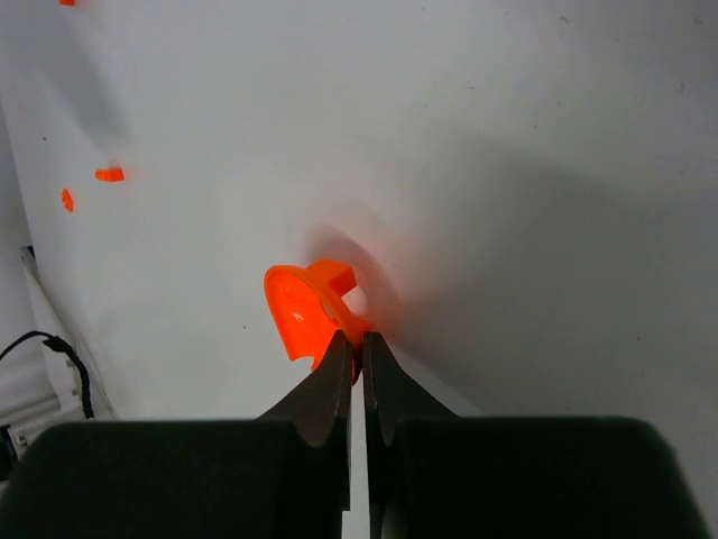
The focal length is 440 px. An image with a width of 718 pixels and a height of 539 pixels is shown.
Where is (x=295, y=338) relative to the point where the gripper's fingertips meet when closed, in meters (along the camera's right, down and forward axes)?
(-0.023, 0.001, 0.011)

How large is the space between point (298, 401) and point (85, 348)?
0.572 m

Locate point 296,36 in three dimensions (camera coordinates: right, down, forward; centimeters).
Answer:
(-2.3, -7.8, 14.3)

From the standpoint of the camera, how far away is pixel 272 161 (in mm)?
171

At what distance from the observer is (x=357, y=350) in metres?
0.131

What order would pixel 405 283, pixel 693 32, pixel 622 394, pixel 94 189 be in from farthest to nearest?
1. pixel 94 189
2. pixel 405 283
3. pixel 622 394
4. pixel 693 32

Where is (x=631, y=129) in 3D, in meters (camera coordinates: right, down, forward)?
(0.052, -0.028, 0.086)

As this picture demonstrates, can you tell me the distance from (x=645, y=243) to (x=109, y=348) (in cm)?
49.5

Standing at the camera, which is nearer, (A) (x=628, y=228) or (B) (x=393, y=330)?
(A) (x=628, y=228)

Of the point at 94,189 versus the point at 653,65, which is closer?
the point at 653,65

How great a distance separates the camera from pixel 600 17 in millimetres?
84

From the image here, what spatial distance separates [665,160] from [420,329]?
0.080m

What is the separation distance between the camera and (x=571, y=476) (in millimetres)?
32

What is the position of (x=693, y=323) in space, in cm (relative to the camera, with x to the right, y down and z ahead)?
(6.5, 1.0, 8.7)

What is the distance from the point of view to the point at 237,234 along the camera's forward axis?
20.5cm

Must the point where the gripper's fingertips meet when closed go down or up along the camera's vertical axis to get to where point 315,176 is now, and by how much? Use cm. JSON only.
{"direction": "up", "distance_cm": 5.6}

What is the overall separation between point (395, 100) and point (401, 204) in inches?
1.15

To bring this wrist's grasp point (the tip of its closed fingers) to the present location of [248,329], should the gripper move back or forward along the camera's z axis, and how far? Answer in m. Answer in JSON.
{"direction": "forward", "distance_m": 0.073}

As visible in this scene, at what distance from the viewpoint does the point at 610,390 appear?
0.102m

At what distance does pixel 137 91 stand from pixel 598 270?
0.821 feet

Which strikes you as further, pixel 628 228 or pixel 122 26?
pixel 122 26

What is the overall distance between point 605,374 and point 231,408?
0.722ft

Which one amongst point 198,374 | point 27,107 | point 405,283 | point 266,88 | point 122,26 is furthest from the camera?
point 27,107

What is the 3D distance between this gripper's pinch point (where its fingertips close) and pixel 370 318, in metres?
0.010

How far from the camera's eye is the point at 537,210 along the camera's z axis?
103 millimetres

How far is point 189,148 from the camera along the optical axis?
21.6cm

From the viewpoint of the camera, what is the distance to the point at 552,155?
9.7cm
